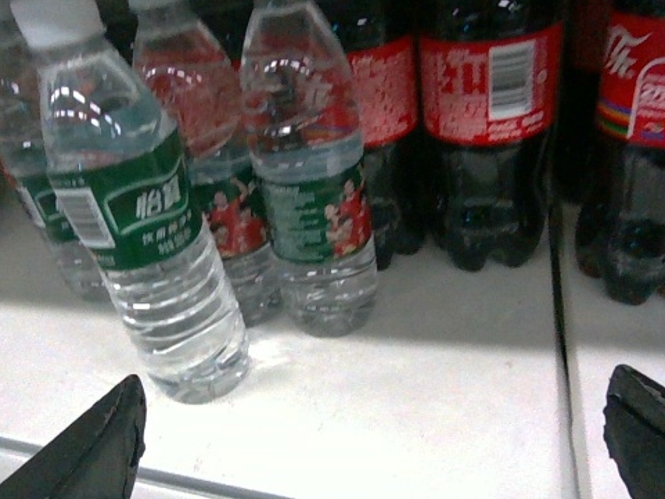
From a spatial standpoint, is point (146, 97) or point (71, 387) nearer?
point (146, 97)

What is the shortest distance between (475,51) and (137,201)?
0.19 metres

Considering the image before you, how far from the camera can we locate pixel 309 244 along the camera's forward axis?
310 millimetres

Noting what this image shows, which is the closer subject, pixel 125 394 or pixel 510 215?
pixel 125 394

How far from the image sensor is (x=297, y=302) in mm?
344

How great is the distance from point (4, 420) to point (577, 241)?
380mm

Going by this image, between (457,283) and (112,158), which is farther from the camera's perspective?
(457,283)

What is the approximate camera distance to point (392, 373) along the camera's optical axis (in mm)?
324

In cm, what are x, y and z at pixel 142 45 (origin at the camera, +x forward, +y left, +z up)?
(28.3, 9.8, 10.5)

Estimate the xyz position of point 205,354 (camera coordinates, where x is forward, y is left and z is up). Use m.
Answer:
(0.303, 0.070, -0.058)

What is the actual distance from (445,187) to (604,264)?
0.343ft

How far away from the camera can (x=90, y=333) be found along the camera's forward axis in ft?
1.30

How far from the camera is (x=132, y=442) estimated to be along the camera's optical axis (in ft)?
0.30

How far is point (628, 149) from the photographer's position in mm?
284

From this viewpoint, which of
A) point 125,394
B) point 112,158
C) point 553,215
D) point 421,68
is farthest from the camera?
point 553,215

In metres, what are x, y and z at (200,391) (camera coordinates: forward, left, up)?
(0.317, 0.077, -0.083)

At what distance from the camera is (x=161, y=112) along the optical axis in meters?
0.25

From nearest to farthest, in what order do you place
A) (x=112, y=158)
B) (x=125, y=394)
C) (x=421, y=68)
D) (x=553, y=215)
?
(x=125, y=394) → (x=112, y=158) → (x=421, y=68) → (x=553, y=215)

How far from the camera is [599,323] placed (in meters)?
0.32

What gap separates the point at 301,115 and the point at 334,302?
4.64 inches

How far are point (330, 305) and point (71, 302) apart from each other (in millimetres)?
226

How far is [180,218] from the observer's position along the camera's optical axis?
261mm

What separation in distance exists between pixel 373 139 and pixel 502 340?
0.14m
